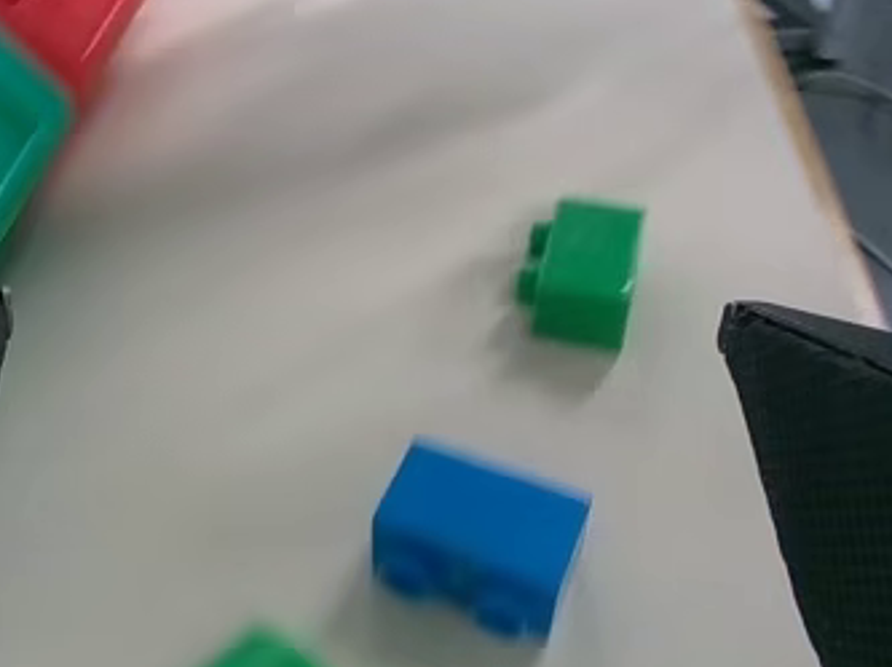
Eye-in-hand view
**Question:** What would you say the width of the blue brick at pixel x=475, y=537 is? Tell me briefly.
**Answer:** Approximately 3.2 cm.

**Question:** i need the depth for the blue brick at pixel x=475, y=537
Tell me briefly.
**Answer:** Roughly 17.5 cm from the viewpoint.

